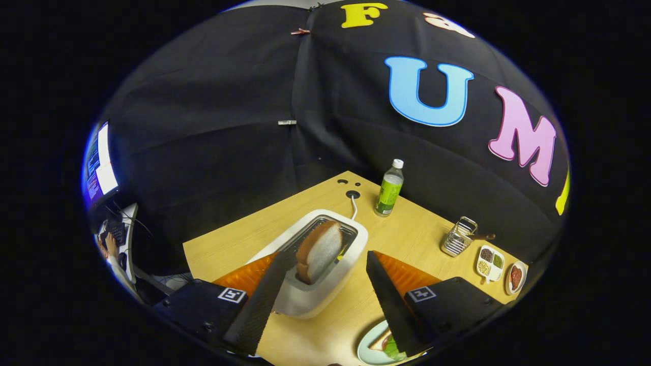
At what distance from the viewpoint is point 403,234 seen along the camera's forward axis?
0.457 m

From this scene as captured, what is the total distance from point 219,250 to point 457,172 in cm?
82.0

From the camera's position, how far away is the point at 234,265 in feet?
1.083

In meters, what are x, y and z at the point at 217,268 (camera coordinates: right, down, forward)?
(-0.288, 0.230, 0.309)

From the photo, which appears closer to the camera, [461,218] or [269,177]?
[461,218]

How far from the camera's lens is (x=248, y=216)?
1.644 feet

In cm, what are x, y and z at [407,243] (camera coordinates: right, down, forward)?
(22.2, 17.9, 42.5)

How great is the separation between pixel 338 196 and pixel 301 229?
1.195 ft

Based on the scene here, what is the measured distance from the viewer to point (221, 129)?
1.736ft

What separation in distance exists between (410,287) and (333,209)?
467mm

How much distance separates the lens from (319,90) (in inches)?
26.61

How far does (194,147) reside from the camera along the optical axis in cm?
47.6

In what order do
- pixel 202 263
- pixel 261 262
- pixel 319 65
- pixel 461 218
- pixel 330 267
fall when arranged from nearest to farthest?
pixel 261 262, pixel 330 267, pixel 202 263, pixel 461 218, pixel 319 65

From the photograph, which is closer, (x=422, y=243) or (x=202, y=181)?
(x=422, y=243)

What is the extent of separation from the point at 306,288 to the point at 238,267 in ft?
0.903

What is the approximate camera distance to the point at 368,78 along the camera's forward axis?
0.518 m

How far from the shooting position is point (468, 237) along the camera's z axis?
30.7cm
